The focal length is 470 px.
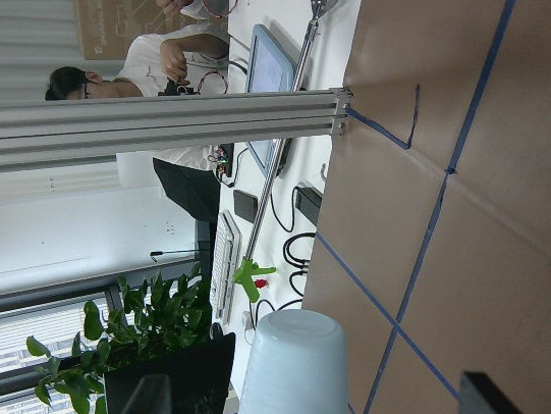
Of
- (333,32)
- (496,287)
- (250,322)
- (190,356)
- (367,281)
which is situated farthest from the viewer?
(250,322)

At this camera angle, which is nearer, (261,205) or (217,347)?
(261,205)

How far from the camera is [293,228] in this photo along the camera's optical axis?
3.578 ft

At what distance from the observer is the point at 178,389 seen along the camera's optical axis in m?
1.170

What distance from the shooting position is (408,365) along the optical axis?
66.9 cm

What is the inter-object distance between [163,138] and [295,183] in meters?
0.497

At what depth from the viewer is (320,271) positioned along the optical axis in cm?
86.4

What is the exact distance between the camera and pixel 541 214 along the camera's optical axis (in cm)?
45.3

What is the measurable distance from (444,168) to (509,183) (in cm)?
8.8

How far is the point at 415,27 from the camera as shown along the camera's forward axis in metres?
0.568

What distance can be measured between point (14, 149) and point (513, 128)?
52.8 centimetres

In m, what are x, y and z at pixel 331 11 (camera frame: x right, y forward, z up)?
(0.099, 0.843, 0.345)

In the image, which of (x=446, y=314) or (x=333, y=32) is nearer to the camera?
(x=446, y=314)

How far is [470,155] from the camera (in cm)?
52.1

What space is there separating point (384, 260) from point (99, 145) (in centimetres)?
41.5

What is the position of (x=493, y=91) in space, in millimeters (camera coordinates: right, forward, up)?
(222, 483, 118)

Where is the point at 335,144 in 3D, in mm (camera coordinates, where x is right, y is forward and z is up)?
(96, 757, 100)

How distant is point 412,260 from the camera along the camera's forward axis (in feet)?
2.064

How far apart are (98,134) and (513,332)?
51.5cm

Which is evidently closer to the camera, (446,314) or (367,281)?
(446,314)

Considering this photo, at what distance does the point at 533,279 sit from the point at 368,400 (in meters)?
0.409

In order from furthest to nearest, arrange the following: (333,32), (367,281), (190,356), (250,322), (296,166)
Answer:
(250,322) → (190,356) → (296,166) → (333,32) → (367,281)

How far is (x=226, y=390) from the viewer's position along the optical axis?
1.270 meters
